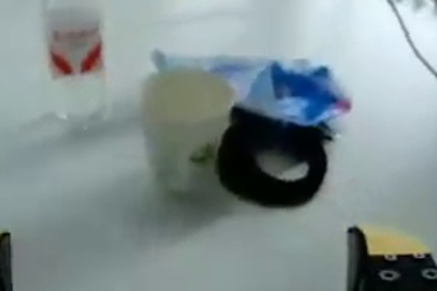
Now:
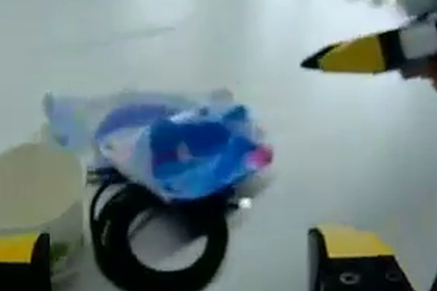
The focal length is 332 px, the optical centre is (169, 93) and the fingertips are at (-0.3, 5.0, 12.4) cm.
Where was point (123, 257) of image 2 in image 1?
[247, 167]
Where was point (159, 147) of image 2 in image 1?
[275, 83]
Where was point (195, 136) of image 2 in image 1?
[293, 83]
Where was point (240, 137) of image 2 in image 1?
[326, 90]
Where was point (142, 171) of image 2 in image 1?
[263, 100]
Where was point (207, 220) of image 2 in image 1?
[307, 147]
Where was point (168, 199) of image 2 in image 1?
[285, 122]
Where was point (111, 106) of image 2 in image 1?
[211, 63]
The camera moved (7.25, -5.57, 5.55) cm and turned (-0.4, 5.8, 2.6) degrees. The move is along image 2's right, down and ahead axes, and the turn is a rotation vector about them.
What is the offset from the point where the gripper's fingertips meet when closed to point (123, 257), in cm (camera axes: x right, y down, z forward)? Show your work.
In image 1: (247, 167)
Lens distortion: too large to triangulate
Depth ~ 21.3 cm
Right of the camera ~ -3.3 cm
Down from the camera ~ 11.6 cm
Offset = (right, down, depth) - fingertips = (-3.3, 11.6, 21.3) - (-0.3, 5.0, 12.4) = (-3.0, 6.6, 8.9) cm
If I closed now, would that point be between the fingertips? no
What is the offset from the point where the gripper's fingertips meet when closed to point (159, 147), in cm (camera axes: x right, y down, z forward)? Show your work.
In image 1: (275, 83)
Lens distortion: small
Corrected for the turn = (275, 83) rotated by (0.4, -5.8, -2.6) degrees = (238, 77)
Shift in x = 238 - 159 = 79 px
Pixels from centre = 238 - 169 = 69 px
Depth = (focal length * move right - pixels from centre * move ahead) / shift = (332 * 7.25 - 69 * 5.55) / 79 = (2407 - 382.95) / 79 = 2024.05 / 79 = 25.6 cm
Right of the camera = (x - centre x) * depth / focal length = (159 - 169) * 25.6 / 332 = -0.8 cm
Down from the camera = (y - centre y) * depth / focal length = (147 - 93) * 25.6 / 332 = 4.2 cm
Offset = (right, down, depth) - fingertips = (-0.8, 4.2, 25.6) - (-0.3, 5.0, 12.4) = (-0.5, -0.8, 13.2) cm
If I closed now, would that point be between the fingertips? no
